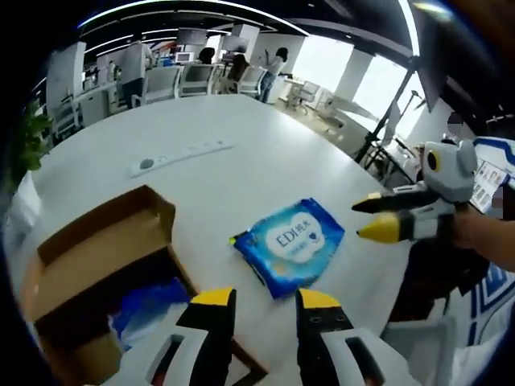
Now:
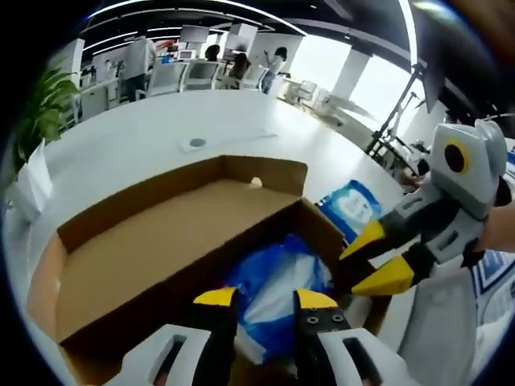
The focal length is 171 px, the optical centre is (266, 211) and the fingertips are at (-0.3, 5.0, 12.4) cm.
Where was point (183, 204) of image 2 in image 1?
[108, 237]
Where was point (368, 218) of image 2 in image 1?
[312, 254]
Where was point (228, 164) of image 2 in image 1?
[149, 195]
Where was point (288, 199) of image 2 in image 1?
[158, 244]
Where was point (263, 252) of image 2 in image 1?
[137, 292]
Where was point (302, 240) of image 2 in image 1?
[183, 284]
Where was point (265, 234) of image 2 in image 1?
[148, 274]
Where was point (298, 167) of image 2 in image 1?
[169, 210]
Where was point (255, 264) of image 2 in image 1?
[129, 300]
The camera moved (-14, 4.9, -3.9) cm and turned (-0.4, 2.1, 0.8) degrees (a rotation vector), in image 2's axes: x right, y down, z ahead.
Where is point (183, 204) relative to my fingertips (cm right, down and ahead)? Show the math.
In image 1: (108, 237)
Lens distortion: too large to triangulate
Estimated depth ≈ 19.5 cm
Right of the camera ≈ -10.3 cm
Down from the camera ≈ -0.8 cm
From the fingertips = (right, down, depth) - fingertips = (-10.3, -0.8, 19.5) - (-0.3, 5.0, 12.4) = (-10.0, -5.8, 7.1) cm
Between the fingers? no
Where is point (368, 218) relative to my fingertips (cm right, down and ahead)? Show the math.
In image 1: (312, 254)
Lens distortion: too large to triangulate
Estimated depth ≈ 29.1 cm
Right of the camera ≈ 20.1 cm
Down from the camera ≈ 1.4 cm
From the fingertips = (right, down, depth) - fingertips = (20.1, 1.4, 29.1) - (-0.3, 5.0, 12.4) = (20.4, -3.6, 16.7) cm
Between the fingers? no
